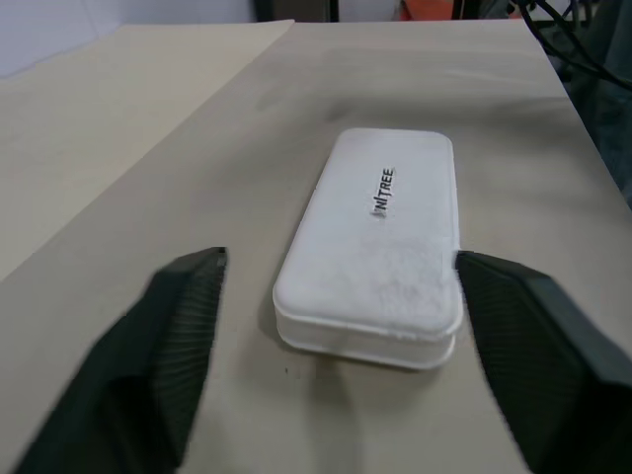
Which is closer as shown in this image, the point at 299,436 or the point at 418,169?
the point at 299,436

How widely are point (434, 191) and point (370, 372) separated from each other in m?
0.110

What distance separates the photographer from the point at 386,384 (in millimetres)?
166

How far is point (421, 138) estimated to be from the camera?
270 millimetres

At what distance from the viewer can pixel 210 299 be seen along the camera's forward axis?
0.291ft

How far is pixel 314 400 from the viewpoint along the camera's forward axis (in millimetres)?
164

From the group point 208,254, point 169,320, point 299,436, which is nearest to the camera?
point 169,320

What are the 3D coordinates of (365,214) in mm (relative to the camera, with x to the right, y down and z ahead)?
(29, -13, 211)

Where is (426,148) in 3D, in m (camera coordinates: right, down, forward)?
(0.076, -0.061, 0.260)

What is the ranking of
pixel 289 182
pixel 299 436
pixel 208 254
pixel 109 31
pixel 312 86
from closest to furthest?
pixel 208 254 → pixel 299 436 → pixel 289 182 → pixel 312 86 → pixel 109 31

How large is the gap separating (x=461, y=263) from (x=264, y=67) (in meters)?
0.522

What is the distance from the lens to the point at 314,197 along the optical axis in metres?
0.231

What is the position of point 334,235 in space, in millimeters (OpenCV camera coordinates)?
(11, -2, 200)

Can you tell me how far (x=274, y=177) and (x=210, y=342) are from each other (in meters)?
0.232

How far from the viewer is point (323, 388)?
0.549 ft

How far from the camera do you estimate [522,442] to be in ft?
0.234

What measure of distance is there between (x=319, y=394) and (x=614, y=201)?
9.09 inches

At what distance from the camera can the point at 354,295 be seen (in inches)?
6.55

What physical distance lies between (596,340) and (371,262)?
122 millimetres

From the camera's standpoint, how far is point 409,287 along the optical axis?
0.550ft

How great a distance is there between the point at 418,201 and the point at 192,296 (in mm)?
166

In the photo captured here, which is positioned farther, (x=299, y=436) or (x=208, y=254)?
(x=299, y=436)

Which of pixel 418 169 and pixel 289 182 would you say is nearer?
pixel 418 169
